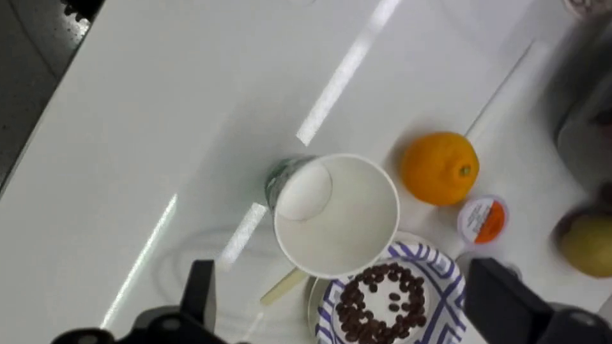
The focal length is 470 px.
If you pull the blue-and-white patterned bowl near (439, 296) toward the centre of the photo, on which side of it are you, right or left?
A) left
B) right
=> A
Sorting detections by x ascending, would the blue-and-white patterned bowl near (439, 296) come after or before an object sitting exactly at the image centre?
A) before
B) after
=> B
